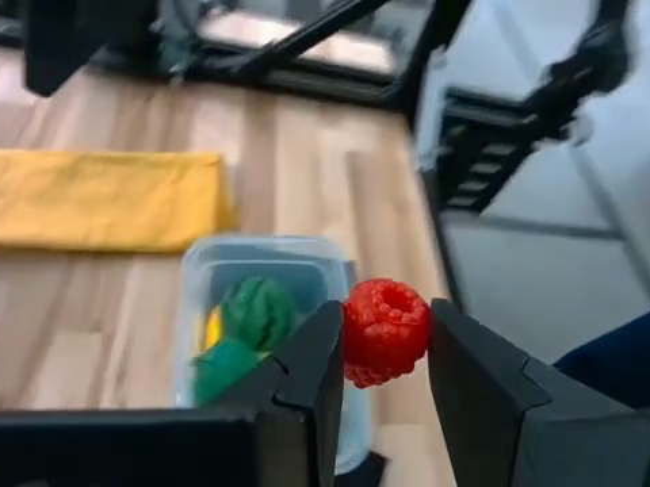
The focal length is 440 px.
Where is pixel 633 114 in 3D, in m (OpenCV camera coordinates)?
(2.045, -0.860, 2.770)

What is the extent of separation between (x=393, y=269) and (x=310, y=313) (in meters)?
0.116

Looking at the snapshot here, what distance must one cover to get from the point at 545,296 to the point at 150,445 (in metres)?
1.842

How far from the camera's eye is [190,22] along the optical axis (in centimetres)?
55.7

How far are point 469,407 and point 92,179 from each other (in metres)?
0.457

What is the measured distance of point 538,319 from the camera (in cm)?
157.2

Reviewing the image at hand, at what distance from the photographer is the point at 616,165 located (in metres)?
2.353

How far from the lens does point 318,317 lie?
0.308 feet

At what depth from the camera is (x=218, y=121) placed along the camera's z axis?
0.548 metres

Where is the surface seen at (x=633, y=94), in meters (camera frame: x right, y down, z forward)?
(2.176, -1.059, 2.948)

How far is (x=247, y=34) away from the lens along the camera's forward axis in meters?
0.625

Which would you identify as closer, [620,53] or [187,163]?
[187,163]

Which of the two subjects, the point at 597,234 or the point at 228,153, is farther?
the point at 597,234

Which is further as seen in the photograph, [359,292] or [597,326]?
[597,326]

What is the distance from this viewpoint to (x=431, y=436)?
379mm

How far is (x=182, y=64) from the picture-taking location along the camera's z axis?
0.557 m

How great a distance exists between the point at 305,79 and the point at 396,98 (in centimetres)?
13.2
